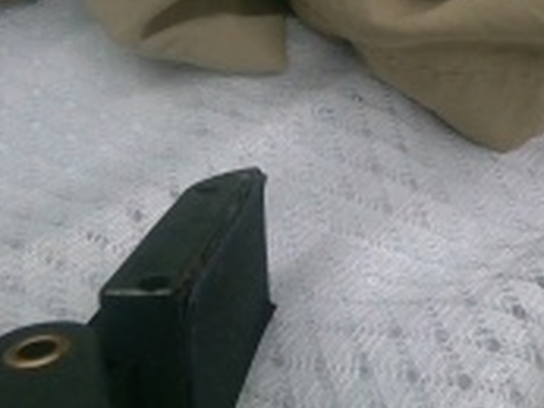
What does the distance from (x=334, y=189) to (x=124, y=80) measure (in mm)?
46

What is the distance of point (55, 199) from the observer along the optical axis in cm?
12.1

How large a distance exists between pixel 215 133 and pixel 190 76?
15 millimetres

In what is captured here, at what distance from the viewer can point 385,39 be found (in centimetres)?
10.8

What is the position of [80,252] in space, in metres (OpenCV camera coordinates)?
(-0.030, 0.008, 0.115)

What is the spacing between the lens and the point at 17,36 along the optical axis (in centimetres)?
14.0

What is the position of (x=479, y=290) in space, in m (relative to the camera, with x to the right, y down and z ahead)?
(0.034, 0.014, 0.107)

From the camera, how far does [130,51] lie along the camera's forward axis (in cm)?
13.7

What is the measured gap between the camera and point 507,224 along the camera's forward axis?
113 mm

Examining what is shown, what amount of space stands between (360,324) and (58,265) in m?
0.05

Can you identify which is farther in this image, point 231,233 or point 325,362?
point 325,362

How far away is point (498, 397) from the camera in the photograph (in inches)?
3.84

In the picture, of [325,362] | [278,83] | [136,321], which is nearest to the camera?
[136,321]

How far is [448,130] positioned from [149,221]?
5.5 centimetres

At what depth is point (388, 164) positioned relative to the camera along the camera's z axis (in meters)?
0.12

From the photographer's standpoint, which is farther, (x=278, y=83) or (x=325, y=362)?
(x=278, y=83)

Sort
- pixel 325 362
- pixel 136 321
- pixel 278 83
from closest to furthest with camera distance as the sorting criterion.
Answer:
pixel 136 321
pixel 325 362
pixel 278 83

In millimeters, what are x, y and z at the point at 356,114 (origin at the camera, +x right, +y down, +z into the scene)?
(16, -17, 127)

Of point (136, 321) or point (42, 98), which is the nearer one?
point (136, 321)

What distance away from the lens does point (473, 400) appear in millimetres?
97

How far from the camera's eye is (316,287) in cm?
11.0

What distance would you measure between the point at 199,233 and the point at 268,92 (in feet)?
0.19

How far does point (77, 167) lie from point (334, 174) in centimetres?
4.4
